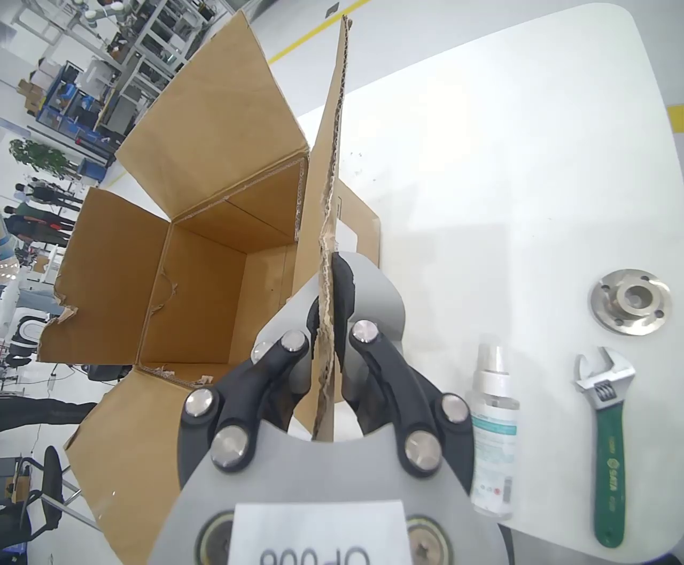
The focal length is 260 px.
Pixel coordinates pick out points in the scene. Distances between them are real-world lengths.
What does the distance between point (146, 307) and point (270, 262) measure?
0.195 metres

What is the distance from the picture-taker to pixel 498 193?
286 mm

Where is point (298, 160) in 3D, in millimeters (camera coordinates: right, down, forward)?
(-37, -112, 257)

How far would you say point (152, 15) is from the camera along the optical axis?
3.120 m

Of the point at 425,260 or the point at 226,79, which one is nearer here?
the point at 226,79

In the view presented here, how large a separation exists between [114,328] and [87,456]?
14.9cm

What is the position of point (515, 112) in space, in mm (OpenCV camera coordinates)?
(220, -194, 296)

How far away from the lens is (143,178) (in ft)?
1.191

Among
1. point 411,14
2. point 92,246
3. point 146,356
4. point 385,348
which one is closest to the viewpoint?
point 385,348

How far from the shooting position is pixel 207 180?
0.325 meters

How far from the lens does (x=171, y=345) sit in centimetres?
38.1

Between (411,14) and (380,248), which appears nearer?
(380,248)

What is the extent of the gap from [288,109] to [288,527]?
26.0 cm

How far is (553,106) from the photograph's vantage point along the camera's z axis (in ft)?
0.892

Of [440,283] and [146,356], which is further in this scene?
[146,356]

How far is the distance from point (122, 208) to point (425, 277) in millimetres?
397

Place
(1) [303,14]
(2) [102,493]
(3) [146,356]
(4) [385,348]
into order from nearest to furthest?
1. (4) [385,348]
2. (2) [102,493]
3. (3) [146,356]
4. (1) [303,14]

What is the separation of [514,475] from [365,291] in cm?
25.3

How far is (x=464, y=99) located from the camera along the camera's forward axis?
13.41 inches

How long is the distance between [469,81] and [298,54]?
7.636ft

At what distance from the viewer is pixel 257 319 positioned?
44.0cm

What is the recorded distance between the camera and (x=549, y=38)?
0.290 meters

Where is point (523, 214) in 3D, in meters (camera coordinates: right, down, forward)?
(0.202, -0.061, 0.265)
